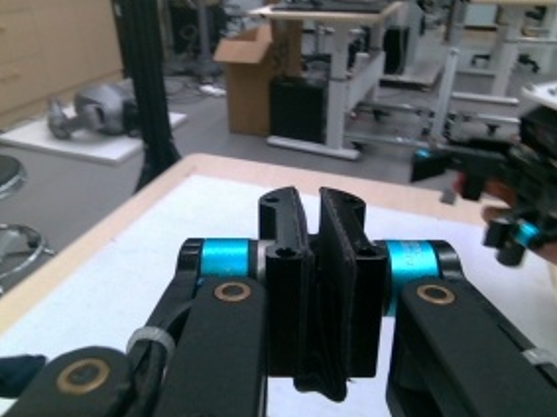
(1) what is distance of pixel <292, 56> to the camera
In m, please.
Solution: The range from the camera to pixel <292, 56> is 2.4 metres.
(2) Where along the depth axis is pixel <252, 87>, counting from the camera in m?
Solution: Pixel <252, 87> lies at roughly 2.3 metres from the camera.
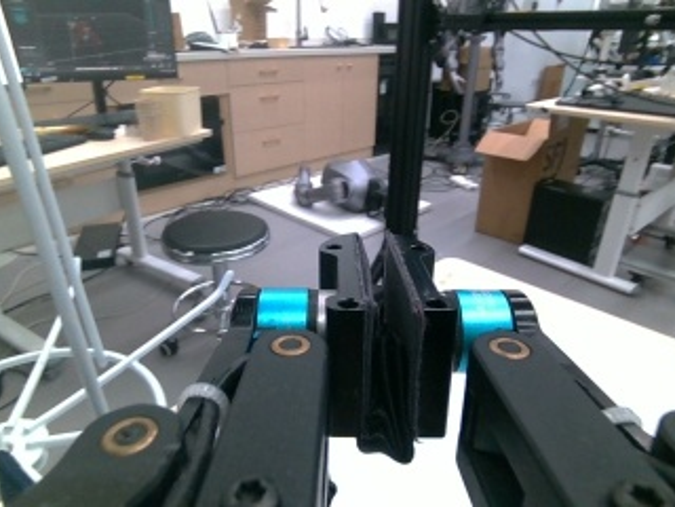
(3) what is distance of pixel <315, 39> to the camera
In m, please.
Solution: The range from the camera to pixel <315, 39> is 3.4 metres.
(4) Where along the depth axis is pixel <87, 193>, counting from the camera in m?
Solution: Pixel <87, 193> lies at roughly 1.7 metres from the camera.
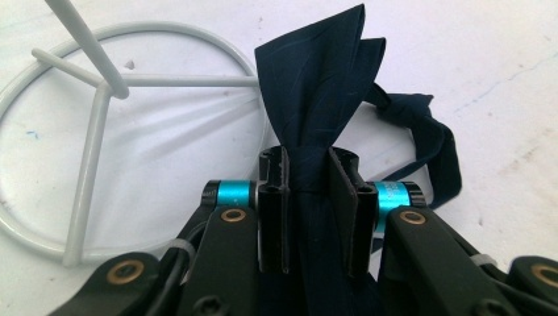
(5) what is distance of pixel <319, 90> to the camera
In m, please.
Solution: The range from the camera to pixel <319, 90> is 0.1 metres.
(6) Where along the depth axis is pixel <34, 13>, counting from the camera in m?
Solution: Pixel <34, 13> lies at roughly 0.2 metres from the camera.
